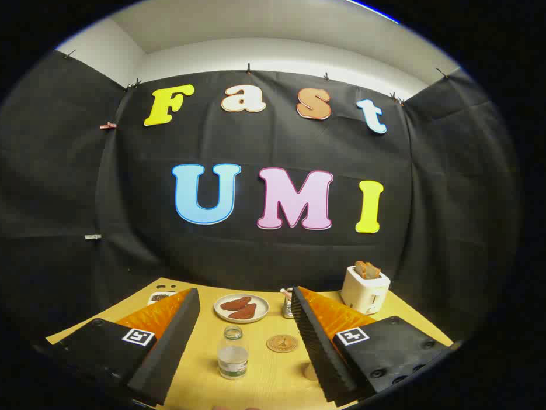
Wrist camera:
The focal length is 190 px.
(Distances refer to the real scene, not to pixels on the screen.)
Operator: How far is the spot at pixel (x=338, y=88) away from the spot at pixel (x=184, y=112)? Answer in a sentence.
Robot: I'd say 90.0 centimeters.
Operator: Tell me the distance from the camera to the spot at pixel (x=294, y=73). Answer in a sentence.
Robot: The spot at pixel (x=294, y=73) sits about 87.0 centimeters away.
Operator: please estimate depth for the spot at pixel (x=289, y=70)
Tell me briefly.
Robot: About 86.8 centimeters from the camera.
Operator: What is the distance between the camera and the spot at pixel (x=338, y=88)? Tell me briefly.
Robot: Approximately 89.9 centimeters.
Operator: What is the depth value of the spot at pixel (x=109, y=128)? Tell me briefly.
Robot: Approximately 74.8 centimeters.
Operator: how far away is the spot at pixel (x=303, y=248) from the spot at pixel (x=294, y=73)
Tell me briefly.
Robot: ~110.9 centimeters
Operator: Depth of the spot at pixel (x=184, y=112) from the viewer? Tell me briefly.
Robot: Estimated at 80.8 centimeters.
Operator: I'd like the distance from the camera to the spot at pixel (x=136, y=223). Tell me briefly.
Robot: 77.3 centimeters, roughly.
